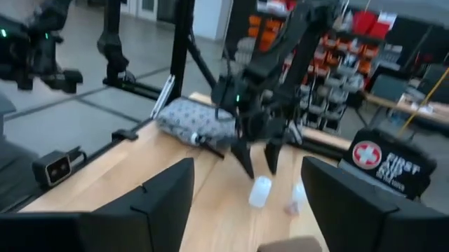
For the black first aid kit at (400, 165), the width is 11.3 centimeters.
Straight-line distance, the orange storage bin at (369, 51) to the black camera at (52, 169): 224.4 centimeters.
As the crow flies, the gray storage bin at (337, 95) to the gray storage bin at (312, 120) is 37.4 centimeters.
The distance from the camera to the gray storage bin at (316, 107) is 224.0 centimeters.
